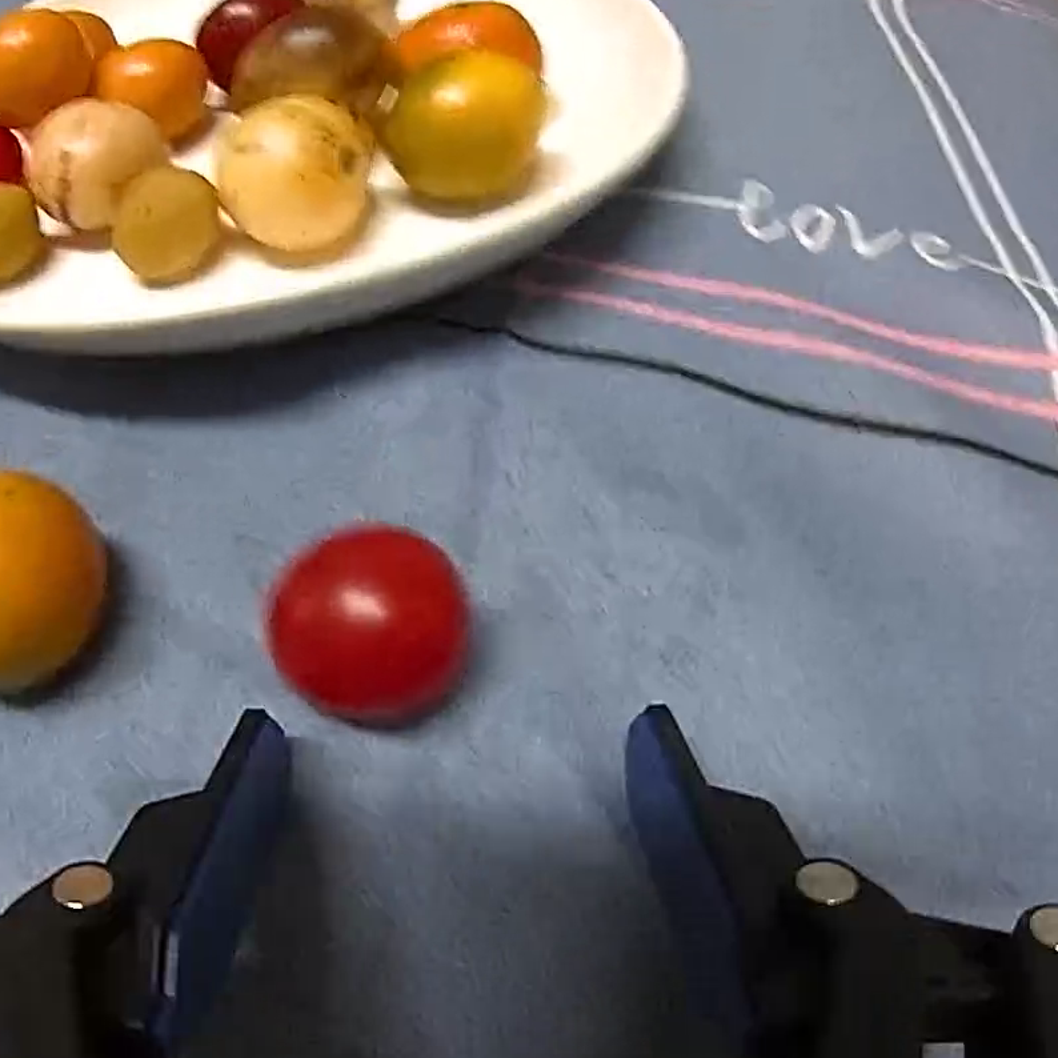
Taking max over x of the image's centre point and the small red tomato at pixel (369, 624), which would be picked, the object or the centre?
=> the centre
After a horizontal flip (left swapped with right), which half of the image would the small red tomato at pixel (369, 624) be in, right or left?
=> right
